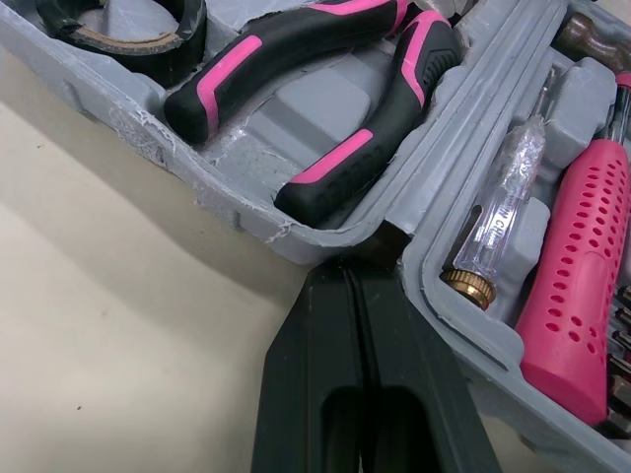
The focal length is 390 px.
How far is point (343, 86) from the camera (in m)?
0.123
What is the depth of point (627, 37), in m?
0.176
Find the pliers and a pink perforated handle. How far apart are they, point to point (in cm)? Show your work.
Pliers: pixel (279, 41), depth ≈ 11.1 cm
Pink perforated handle: pixel (562, 327), depth ≈ 9.3 cm
Difference in the image plane ≈ 10.4 cm
Depth difference = 11.1 − 9.3 = 1.8 cm
Total distance = √(difference in the image plane² + depth difference²) = √(10.4² + 1.8²) = 10.6 cm
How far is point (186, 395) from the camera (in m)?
0.084
